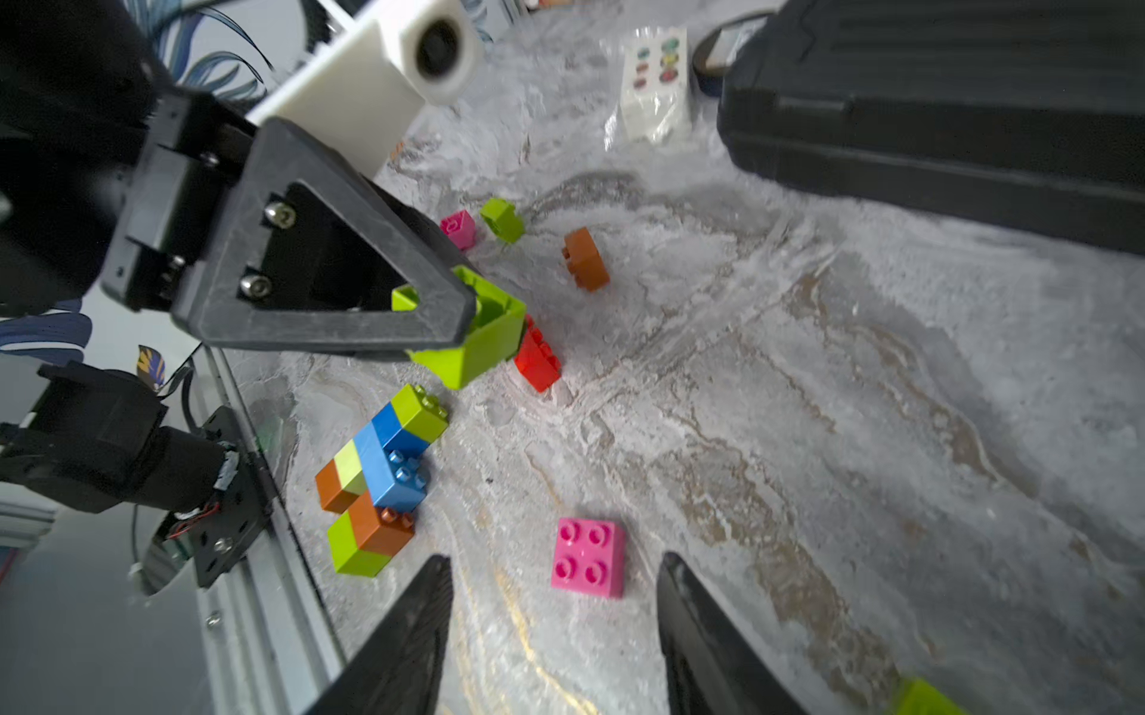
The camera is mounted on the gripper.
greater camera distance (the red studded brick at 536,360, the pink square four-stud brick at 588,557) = The red studded brick.
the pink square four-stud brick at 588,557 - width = 4 centimetres.
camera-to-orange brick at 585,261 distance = 29 centimetres.
